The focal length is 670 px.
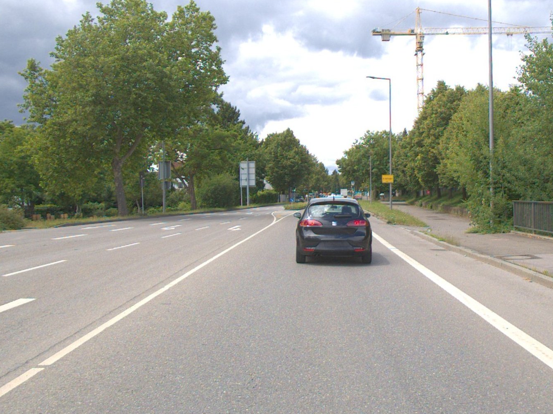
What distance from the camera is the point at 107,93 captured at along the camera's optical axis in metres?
40.7

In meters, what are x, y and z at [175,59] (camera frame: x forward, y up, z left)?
(45.51, 9.52, 6.81)

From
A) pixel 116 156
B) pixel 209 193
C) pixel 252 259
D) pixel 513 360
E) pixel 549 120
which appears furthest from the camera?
pixel 209 193

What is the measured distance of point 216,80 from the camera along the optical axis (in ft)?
160

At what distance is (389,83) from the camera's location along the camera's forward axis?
52547 mm

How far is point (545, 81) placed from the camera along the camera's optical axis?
23.2 meters

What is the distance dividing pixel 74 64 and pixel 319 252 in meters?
32.3

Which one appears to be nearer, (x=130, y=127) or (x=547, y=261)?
(x=547, y=261)

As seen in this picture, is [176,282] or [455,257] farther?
[455,257]

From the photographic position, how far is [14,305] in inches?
377

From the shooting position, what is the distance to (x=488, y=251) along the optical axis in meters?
16.7

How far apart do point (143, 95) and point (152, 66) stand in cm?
188

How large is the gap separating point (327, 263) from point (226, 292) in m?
4.98

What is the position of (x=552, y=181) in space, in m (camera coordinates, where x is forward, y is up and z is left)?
(24.83, 0.94, -10.56)

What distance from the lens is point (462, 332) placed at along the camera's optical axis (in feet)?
24.1

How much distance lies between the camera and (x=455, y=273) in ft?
43.0

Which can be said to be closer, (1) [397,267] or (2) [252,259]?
(1) [397,267]

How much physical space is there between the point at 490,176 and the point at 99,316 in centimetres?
1871

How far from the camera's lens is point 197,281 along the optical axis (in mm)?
12118

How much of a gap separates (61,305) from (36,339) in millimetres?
2207

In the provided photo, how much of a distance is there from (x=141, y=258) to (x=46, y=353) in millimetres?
9711

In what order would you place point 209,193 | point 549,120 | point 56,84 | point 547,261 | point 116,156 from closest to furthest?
1. point 547,261
2. point 549,120
3. point 56,84
4. point 116,156
5. point 209,193

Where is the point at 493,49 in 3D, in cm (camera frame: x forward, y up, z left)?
(2483, 573, -828)
